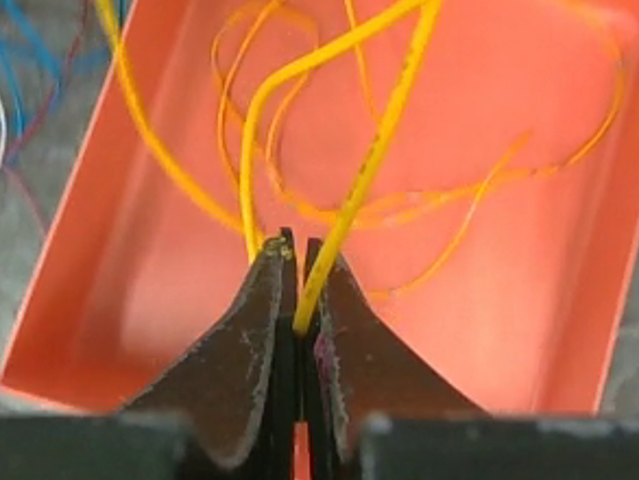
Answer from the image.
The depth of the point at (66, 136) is 343 mm.
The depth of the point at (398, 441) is 35 mm.
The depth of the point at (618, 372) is 327 mm.
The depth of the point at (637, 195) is 276 mm.
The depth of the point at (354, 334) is 101 mm.
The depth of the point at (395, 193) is 331 mm.
